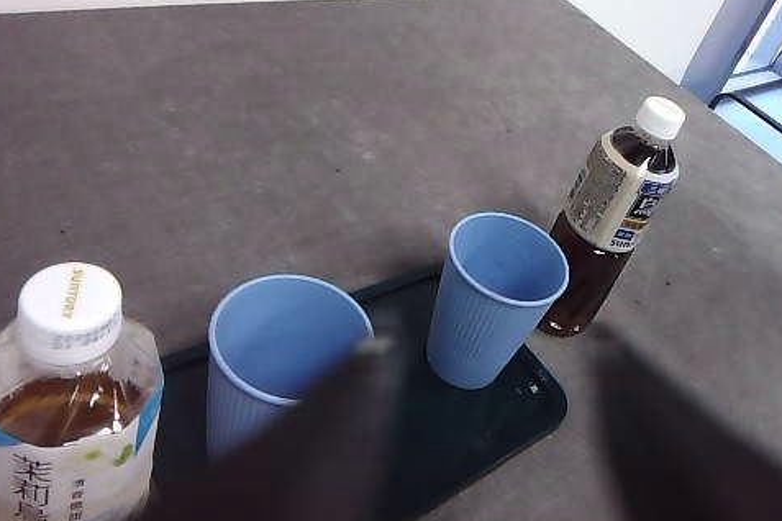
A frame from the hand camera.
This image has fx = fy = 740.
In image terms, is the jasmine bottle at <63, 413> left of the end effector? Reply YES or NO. YES
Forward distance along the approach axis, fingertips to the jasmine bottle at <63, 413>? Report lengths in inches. Approximately 4 inches
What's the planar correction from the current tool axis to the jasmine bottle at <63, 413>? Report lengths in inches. 6 inches left, 4 inches down
